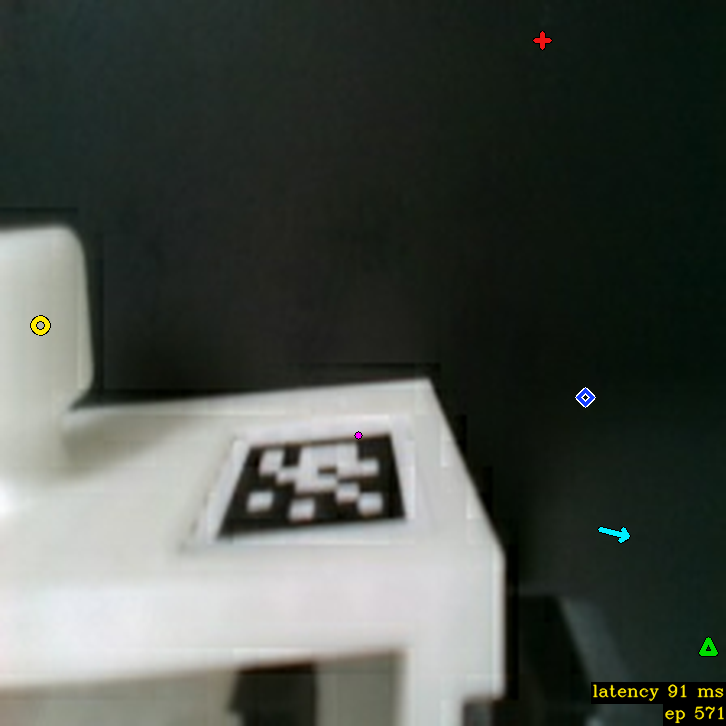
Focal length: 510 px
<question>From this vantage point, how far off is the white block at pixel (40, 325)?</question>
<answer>6.6 cm</answer>
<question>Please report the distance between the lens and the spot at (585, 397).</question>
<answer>9.2 cm</answer>
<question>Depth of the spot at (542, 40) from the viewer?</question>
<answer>8.4 cm</answer>
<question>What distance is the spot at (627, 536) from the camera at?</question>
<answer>9.6 cm</answer>
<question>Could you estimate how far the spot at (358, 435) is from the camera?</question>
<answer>7.5 cm</answer>
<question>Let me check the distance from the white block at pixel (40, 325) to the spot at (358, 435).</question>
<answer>4.2 cm</answer>
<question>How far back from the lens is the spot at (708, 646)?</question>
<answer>10.0 cm</answer>
